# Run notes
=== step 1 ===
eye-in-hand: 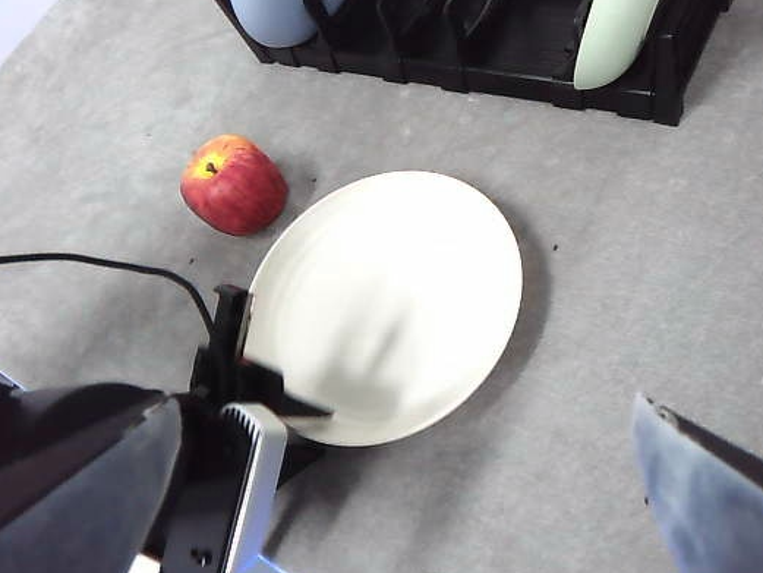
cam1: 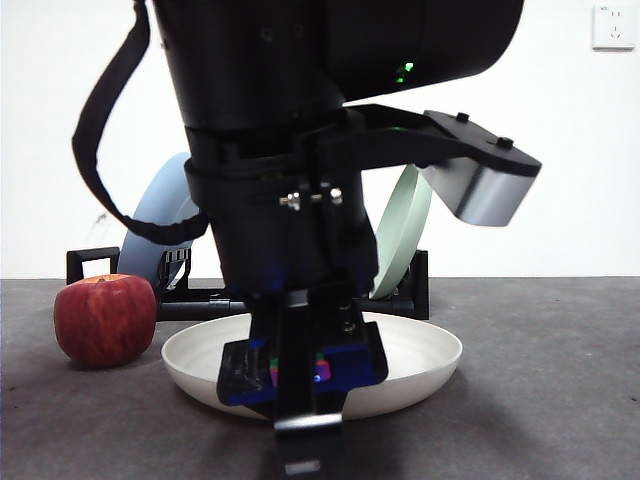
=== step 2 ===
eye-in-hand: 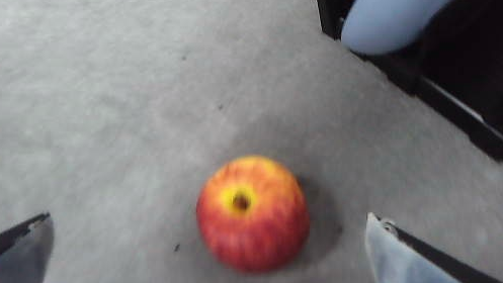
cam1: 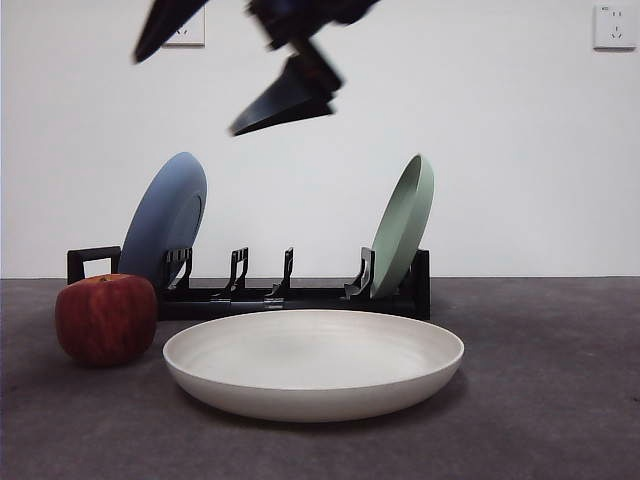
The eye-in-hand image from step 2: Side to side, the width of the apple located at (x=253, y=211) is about 6.7 cm.
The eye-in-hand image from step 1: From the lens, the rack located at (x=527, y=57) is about 50.8 cm away.
